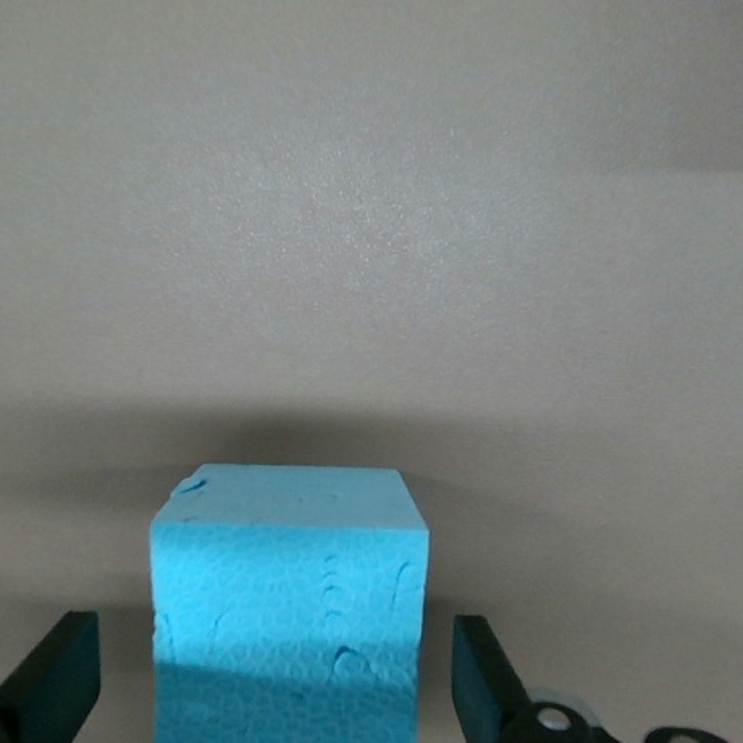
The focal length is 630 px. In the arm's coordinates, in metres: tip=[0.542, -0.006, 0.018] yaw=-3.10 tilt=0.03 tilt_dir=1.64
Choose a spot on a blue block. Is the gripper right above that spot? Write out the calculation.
Blue block: at (288, 569)
Going straight down, the gripper lands at: (277, 631)
Offset right in the image ≈ 0.005 m
Offset up in the image ≈ 0.030 m
Image right, in the arm's axes = (cos(yaw), sin(yaw)) = (cos(-3.10), sin(-3.10)) = (-0.999, -0.042)
Image up, in the arm's axes = (-sin(yaw), cos(yaw)) = (0.042, -0.999)
Move = offset right × image right + offset up × image up = 0.005 × (-0.999, -0.042) + 0.030 × (0.042, -0.999) = (-0.004, -0.030) m
Target = tip + move = (0.542, -0.006) + (-0.004, -0.030) = (0.538, -0.036) m
Distance to move = √((-0.004)² + (-0.030)²) = 0.030 m
Lined up (within 0.02 m)? 0.030 ≥ 0.02, so no
